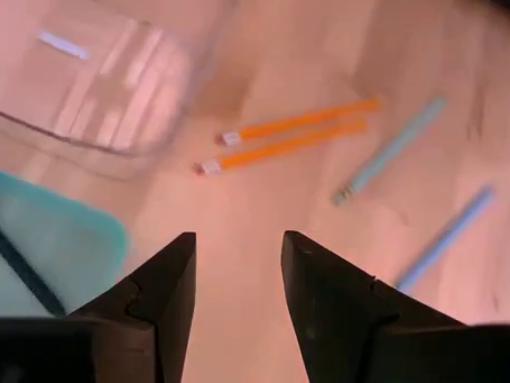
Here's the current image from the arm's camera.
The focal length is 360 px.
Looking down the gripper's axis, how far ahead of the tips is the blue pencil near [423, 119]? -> 11.0 inches ahead.
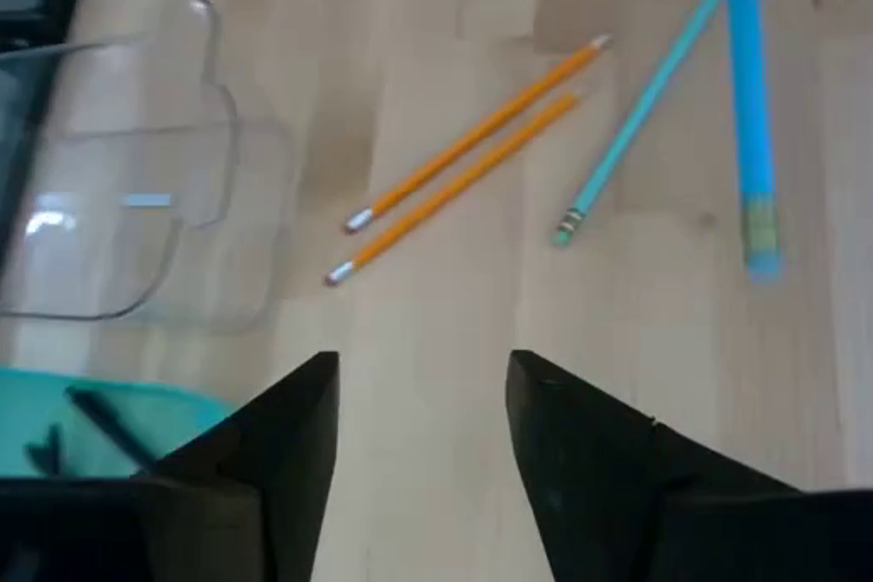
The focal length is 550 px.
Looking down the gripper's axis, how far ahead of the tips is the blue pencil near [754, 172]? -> 7.0 inches ahead.
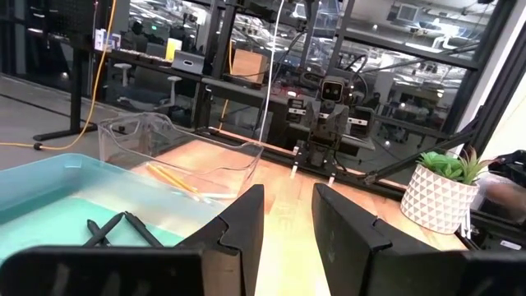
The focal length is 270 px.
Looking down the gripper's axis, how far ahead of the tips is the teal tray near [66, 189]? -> 9.6 inches ahead.
